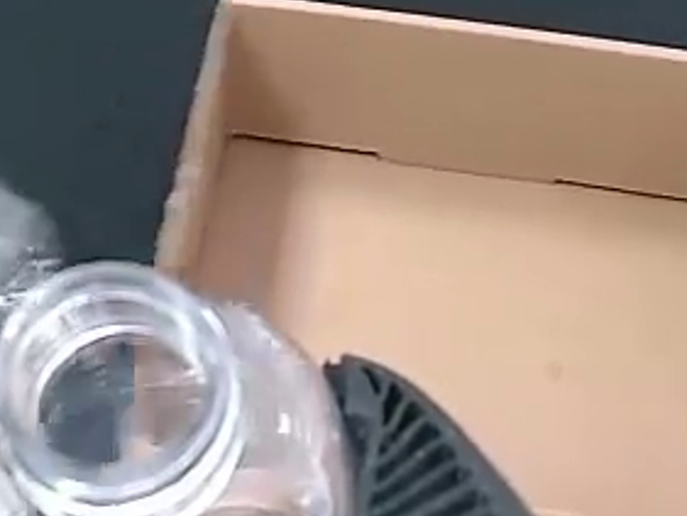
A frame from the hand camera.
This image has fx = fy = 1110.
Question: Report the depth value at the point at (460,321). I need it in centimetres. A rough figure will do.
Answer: 29 cm

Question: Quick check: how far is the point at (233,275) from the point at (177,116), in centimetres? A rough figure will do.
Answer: 6 cm

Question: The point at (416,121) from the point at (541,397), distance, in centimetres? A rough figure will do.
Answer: 8 cm

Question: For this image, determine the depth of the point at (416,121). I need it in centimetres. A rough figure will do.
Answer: 32 cm

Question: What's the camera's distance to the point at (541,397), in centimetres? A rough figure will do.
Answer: 28 cm

